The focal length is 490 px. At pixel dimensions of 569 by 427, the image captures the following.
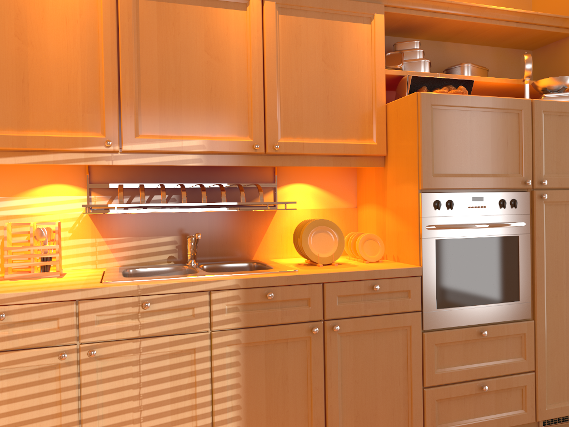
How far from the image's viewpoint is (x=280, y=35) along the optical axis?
2.17 meters

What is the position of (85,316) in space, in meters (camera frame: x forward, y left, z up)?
(1.67, 0.67, -0.35)

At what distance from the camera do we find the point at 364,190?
2561 mm

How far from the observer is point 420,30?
262 centimetres

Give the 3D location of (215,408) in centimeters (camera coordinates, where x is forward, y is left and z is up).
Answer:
(181, 25, -72)

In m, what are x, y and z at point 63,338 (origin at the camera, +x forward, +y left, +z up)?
(1.65, 0.74, -0.42)

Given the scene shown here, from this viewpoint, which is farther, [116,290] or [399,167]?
[399,167]

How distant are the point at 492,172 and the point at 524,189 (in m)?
0.21

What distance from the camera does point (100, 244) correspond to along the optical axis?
2247 millimetres

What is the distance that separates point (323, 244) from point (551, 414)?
52.8 inches

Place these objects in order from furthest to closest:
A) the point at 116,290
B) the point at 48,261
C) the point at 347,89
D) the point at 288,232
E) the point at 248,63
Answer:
the point at 288,232 > the point at 347,89 > the point at 248,63 > the point at 48,261 > the point at 116,290

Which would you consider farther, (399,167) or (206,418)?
(399,167)

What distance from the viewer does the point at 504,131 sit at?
7.29 ft

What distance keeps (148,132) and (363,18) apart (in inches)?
44.4

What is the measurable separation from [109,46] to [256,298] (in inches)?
44.9

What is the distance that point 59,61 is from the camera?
6.22 ft

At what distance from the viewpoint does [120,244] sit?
2.27m

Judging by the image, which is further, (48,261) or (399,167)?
(399,167)

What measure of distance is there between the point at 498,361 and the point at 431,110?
3.81ft

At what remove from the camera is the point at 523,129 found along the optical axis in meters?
2.24

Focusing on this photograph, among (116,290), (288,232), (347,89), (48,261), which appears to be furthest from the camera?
(288,232)

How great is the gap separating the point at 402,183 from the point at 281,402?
1067 millimetres

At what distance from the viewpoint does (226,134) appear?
6.90 feet
